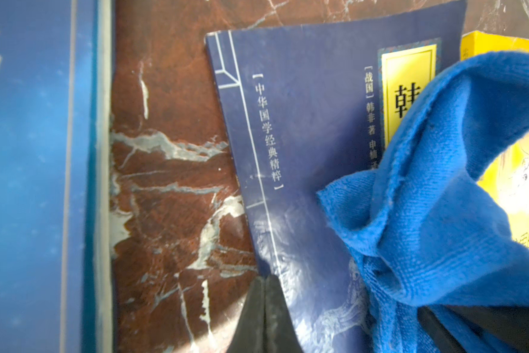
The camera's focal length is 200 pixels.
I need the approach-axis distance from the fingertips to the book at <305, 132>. 3.8 cm
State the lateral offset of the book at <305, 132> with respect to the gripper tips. right by 2.0 cm
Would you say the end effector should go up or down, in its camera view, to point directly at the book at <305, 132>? up
